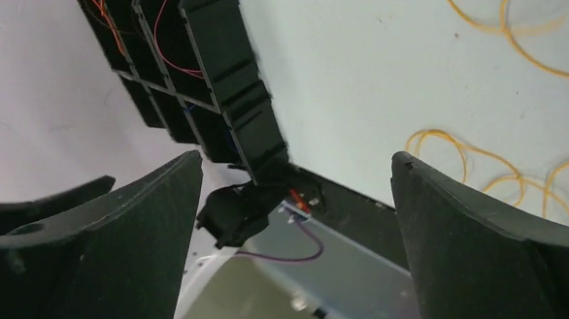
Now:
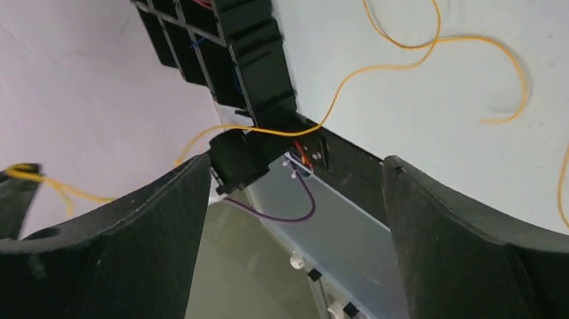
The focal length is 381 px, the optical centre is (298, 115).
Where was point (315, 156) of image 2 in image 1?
[311, 202]
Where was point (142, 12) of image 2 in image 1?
[125, 79]
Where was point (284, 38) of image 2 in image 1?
[273, 97]
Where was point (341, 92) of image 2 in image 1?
[333, 142]
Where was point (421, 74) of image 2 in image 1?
[408, 124]
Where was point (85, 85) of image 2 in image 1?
[74, 158]
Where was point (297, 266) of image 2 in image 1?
[299, 307]
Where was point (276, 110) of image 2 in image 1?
[271, 163]
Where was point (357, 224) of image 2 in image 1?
[360, 261]
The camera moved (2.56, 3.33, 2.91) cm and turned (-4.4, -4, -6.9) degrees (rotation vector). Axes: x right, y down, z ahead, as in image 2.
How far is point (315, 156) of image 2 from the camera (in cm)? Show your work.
Match in image 1: (311, 202)
Lens distortion: small
With the camera's turn undone = (311, 202) rotated by (4.4, 4, 6.9) degrees = (329, 175)
Disparity in y = 175 - 156 = 19 px
Pixels from centre = 175 - 115 = 60 px
Depth = (focal length · move down - pixels from centre · move ahead) / disparity = (381 · 3.33 - 60 · 2.91) / 19 = (1268.73 - 174.6) / 19 = 1094.13 / 19 = 57.6 cm
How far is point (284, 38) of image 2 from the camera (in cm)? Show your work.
Match in image 1: (273, 97)
Lens distortion: small
With the camera's turn undone = (273, 97) rotated by (4.4, 4, 6.9) degrees = (304, 66)
Disparity in y = 66 - 38 = 28 px
Pixels from centre = 66 - 115 = -49 px
Depth = (focal length · move down - pixels from centre · move ahead) / disparity = (381 · 3.33 - (-49) · 2.91) / 28 = (1268.73 - (-142.59)) / 28 = 1411.32 / 28 = 50.4 cm
